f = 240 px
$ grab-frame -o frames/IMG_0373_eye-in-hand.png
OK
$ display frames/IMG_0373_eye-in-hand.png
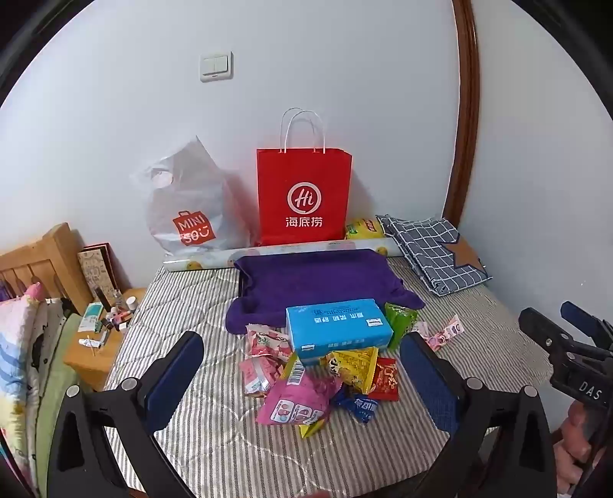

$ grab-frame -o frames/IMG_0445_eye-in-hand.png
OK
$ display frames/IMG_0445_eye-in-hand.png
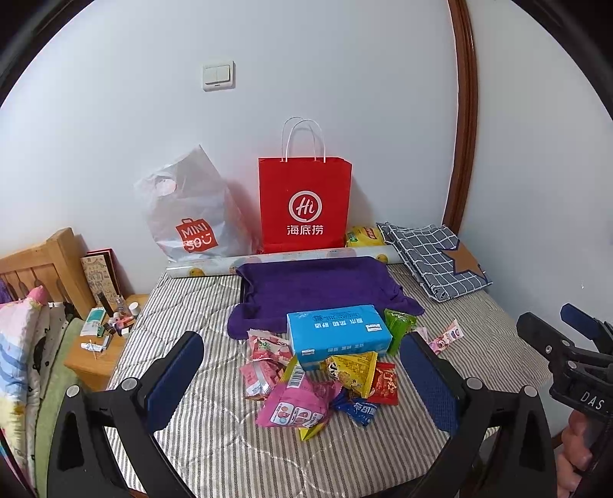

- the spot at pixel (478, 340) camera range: 386 millimeters
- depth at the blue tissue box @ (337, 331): 356 millimeters
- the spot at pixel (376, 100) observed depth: 554 millimeters
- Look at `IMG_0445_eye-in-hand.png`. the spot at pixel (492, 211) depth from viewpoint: 567 millimeters
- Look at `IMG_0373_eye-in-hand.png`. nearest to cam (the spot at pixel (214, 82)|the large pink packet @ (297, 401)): The large pink packet @ (297, 401)
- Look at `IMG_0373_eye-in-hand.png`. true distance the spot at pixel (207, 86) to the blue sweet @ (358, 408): 775 millimeters
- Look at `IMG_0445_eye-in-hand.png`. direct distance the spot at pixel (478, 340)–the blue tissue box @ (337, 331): 331 millimeters
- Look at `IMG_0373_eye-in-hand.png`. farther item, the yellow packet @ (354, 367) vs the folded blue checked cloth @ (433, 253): The folded blue checked cloth
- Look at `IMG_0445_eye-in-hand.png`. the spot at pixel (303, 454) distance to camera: 235 millimeters
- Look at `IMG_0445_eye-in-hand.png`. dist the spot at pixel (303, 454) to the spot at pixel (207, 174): 550 millimeters
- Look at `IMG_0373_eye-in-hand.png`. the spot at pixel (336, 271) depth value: 563 millimeters
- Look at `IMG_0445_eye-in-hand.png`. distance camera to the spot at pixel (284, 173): 526 millimeters
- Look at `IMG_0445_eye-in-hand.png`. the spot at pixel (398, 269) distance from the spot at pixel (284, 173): 397 millimeters
